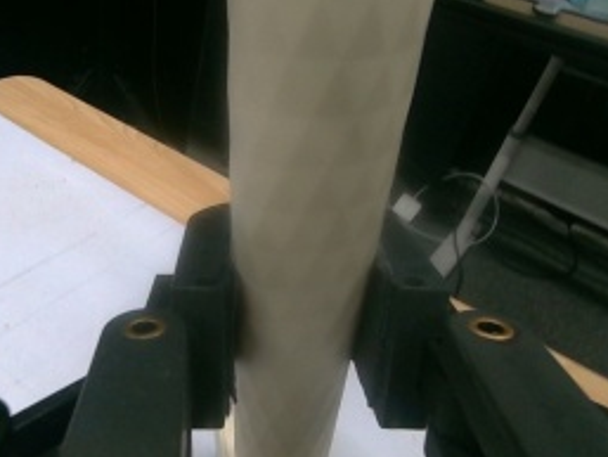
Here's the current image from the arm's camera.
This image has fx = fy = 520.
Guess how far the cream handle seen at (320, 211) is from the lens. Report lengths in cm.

7.2 cm.

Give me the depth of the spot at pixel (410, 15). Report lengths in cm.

6.2 cm.

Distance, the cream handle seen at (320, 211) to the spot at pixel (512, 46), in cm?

152.1 cm.

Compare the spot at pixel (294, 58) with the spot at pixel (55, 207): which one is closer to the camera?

The spot at pixel (294, 58).

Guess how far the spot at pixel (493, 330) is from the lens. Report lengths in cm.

7.6 cm.

